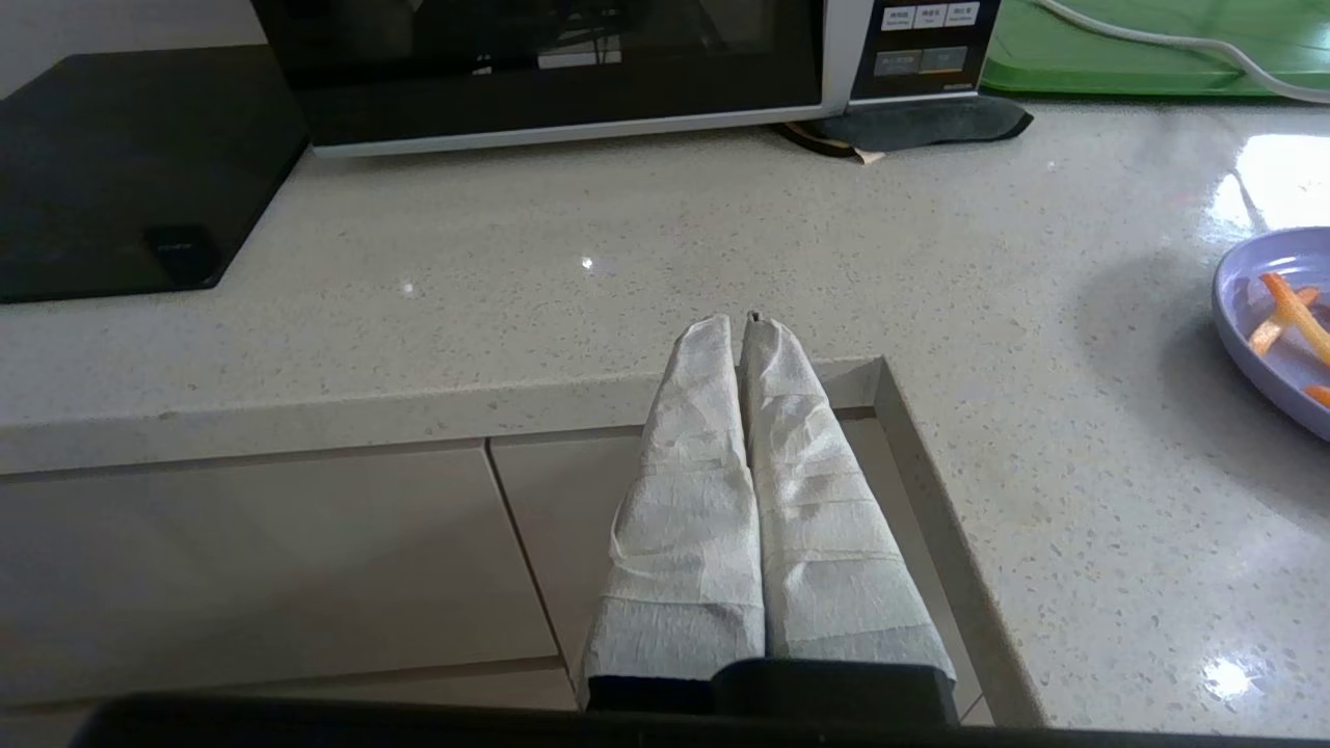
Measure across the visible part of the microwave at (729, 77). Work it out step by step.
Physical size ≈ 45.5 cm
Endpoints: (285, 77), (979, 77)
Size in the image = 979 - 285 = 694 px
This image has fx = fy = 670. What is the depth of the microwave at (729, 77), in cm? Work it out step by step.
Depth = focal length * physical size / size in the image = 670 * 45.5 / 694 = 43.9 cm
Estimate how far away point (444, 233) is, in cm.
42.8
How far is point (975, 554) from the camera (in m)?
0.258
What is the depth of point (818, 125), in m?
0.473
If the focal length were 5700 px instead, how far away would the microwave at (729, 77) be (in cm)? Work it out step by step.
Depth = focal length * physical size / size in the image = 5700 * 45.5 / 694 = 373.7 cm
